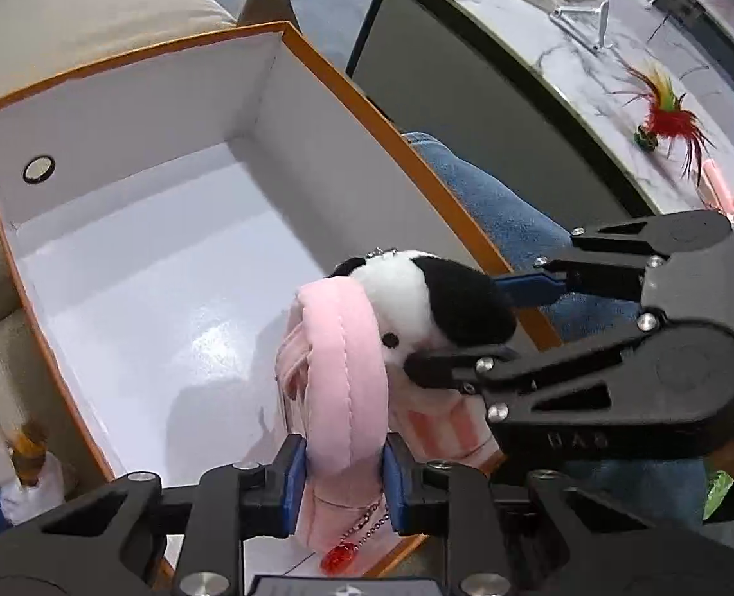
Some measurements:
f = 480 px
Q: Looking from the camera, how much further away is the spot at pixel [447, 248] than the spot at pixel [103, 517] (centimeters)? Reply in plain English.
A: It's 20.2cm farther away.
Q: Depth estimate for the spot at pixel [500, 2], please. Report lengths in centimeters. Reply in plain English.
A: The camera is 68.0cm from the spot at pixel [500, 2].
Q: Tell me which of the spot at [344, 390] and the spot at pixel [11, 2] is more distant from the lens. Reply in plain English.
A: The spot at pixel [11, 2] is further away.
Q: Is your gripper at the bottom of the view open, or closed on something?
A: It is closed on a soft pink item, with a blue-padded jaw on each side.
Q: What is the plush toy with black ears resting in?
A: It is in an open box with a white interior and orange-brown edges.
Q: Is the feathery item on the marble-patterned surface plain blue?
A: No, the feathery item is mostly red, with some yellow and green.
Q: how about the spot at pixel [441, 397], is it farther than 50cm from the camera
Yes or no?
A: no
